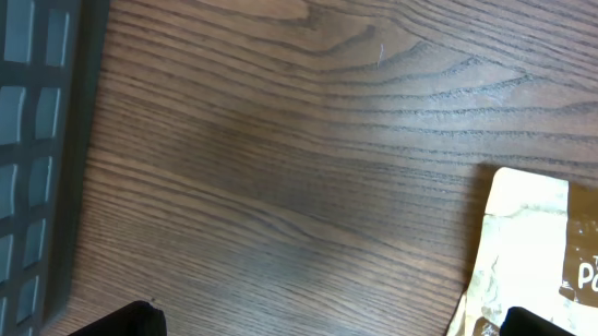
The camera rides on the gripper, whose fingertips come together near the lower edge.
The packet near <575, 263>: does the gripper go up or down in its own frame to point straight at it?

Down.

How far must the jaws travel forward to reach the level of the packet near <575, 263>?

8.5 centimetres.

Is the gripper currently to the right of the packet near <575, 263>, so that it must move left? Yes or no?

No.

